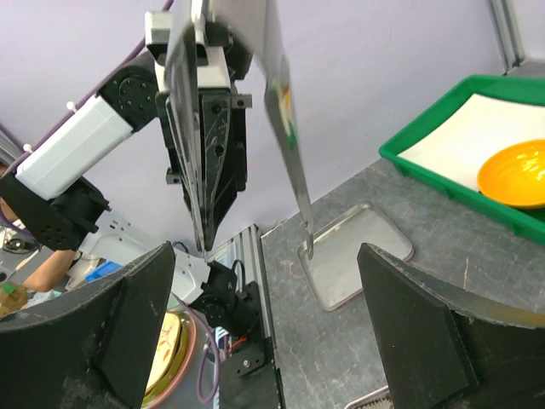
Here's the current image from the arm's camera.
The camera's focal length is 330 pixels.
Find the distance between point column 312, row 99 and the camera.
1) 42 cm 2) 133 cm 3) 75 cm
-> 3) 75 cm
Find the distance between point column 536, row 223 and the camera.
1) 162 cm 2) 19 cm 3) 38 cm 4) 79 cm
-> 3) 38 cm
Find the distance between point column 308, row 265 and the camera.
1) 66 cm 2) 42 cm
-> 1) 66 cm
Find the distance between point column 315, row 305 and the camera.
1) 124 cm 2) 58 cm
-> 2) 58 cm
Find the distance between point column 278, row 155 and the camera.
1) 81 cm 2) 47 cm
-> 1) 81 cm
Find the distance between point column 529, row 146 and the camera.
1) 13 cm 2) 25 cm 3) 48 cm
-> 3) 48 cm
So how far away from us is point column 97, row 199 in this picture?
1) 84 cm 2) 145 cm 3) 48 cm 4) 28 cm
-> 3) 48 cm
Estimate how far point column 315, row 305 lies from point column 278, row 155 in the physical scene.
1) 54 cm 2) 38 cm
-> 2) 38 cm
